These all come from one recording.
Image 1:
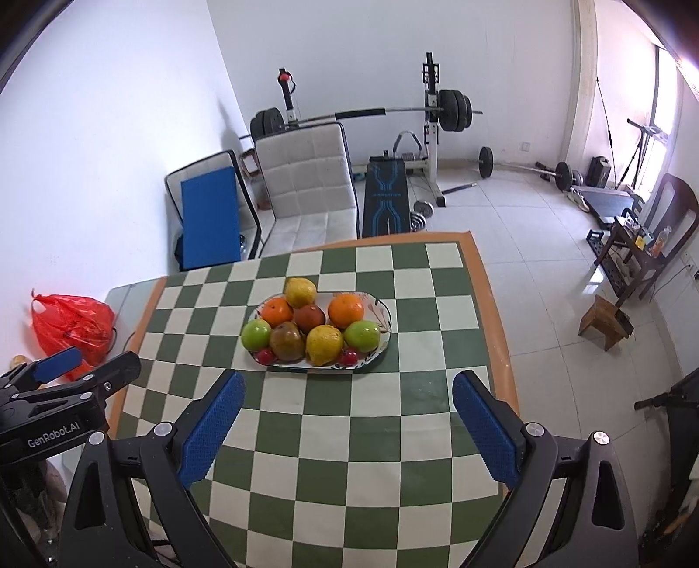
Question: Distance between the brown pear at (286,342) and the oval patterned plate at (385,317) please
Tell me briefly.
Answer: Best guess: 17.6 centimetres.

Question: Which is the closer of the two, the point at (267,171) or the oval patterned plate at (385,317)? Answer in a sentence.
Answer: I'd say the oval patterned plate at (385,317).

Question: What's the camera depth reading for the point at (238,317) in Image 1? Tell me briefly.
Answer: Approximately 55.5 centimetres.

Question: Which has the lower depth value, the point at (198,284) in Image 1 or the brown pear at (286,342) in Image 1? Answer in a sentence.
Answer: The brown pear at (286,342) in Image 1 is the nearer one.

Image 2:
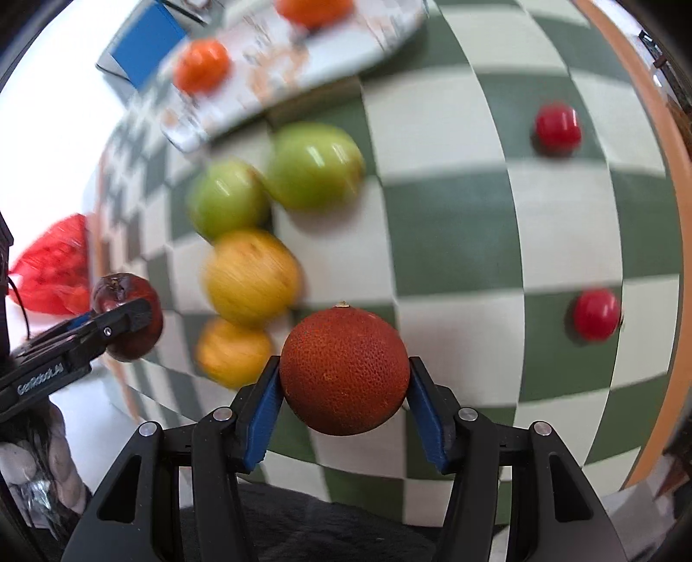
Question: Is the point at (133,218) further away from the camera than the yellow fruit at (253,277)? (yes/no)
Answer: yes

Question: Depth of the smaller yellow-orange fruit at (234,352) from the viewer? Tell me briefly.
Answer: About 17.2 centimetres.

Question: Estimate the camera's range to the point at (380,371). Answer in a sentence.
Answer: That's 8.9 centimetres.

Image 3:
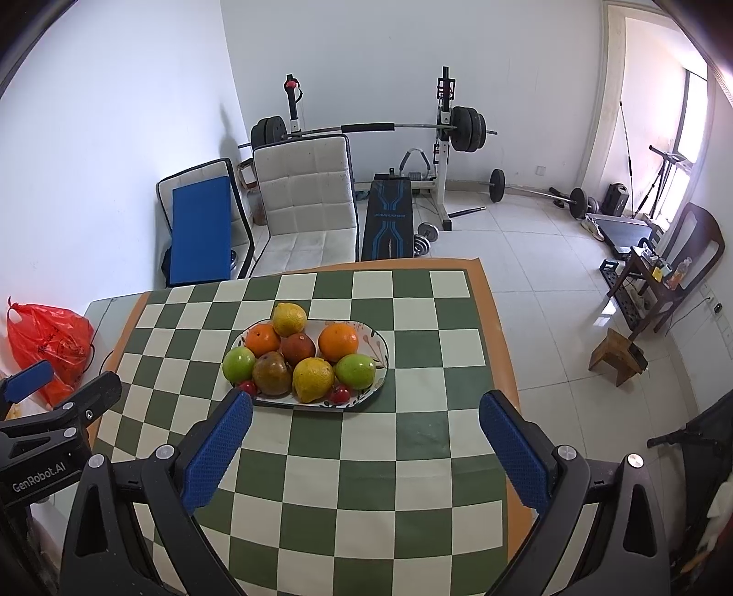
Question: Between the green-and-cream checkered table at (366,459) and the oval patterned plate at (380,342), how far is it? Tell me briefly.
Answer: Approximately 18.6 centimetres.

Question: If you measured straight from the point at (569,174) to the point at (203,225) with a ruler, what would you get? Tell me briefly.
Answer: About 296.5 centimetres, straight-line.

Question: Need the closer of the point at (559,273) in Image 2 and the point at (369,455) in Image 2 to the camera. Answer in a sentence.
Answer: The point at (559,273) in Image 2 is nearer the lens.

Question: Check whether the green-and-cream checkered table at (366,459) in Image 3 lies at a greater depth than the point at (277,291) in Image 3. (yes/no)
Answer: no

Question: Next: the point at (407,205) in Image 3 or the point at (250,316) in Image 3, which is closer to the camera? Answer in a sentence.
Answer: The point at (250,316) in Image 3 sits closer.

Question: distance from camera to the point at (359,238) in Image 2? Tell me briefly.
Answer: Depth: 17.3 centimetres.

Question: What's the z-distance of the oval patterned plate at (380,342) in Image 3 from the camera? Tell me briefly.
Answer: Close to 45.6 centimetres.

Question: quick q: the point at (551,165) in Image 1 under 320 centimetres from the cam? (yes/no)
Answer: yes

